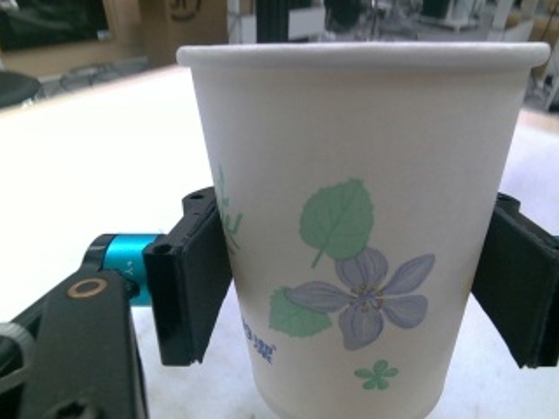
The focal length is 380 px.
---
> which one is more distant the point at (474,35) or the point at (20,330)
I'd go with the point at (474,35).
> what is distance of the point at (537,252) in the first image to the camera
The depth is 0.067 meters.
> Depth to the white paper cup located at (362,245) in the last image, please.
The depth is 0.066 meters.
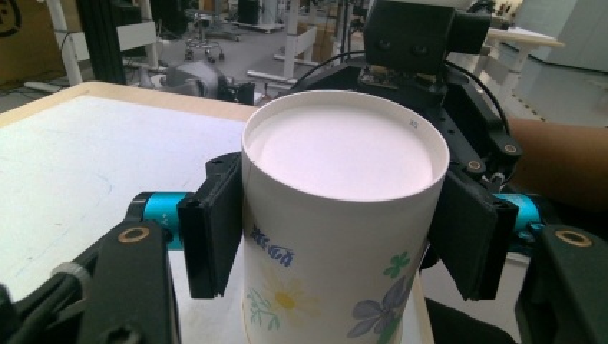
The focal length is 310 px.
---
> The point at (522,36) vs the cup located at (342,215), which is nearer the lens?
Pretty sure it's the cup located at (342,215).
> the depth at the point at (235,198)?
0.088 meters from the camera.
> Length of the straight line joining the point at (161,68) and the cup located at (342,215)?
It's about 2.870 meters.
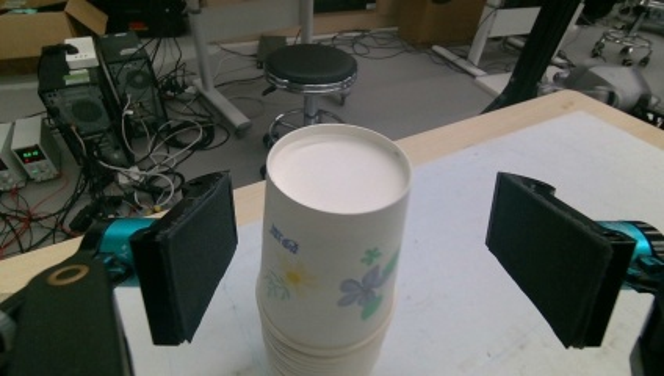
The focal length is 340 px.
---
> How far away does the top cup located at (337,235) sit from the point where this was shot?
The top cup located at (337,235) sits about 0.111 meters away.
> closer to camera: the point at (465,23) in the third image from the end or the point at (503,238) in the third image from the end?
the point at (503,238) in the third image from the end
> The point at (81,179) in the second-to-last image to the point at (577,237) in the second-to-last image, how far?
0.395 meters
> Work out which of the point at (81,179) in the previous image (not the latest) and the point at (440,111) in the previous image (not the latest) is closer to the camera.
Pretty sure it's the point at (440,111) in the previous image (not the latest).
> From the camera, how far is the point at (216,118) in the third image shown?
Looks like 1.618 meters.
